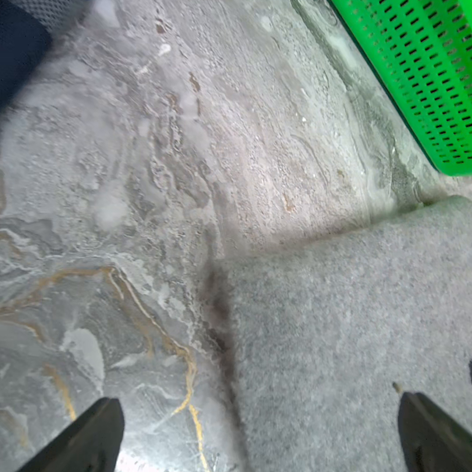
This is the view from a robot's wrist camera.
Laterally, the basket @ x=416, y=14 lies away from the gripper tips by 11.2 cm to the right.
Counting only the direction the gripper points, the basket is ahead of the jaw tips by 19.5 cm.
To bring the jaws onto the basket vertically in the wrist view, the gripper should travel 12.5 cm up.
